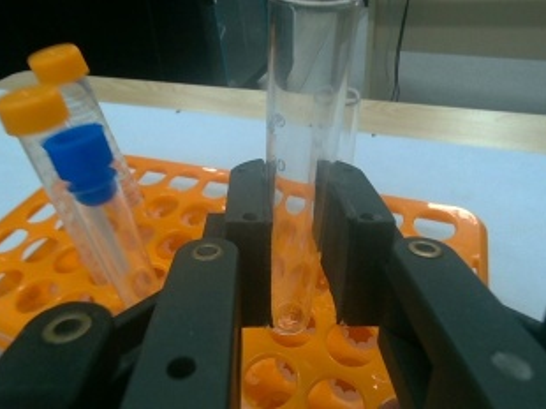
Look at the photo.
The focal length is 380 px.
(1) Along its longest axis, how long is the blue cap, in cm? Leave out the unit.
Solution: 2.2
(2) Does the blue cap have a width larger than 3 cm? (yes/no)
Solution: No.
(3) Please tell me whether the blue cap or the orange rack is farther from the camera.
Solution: orange rack
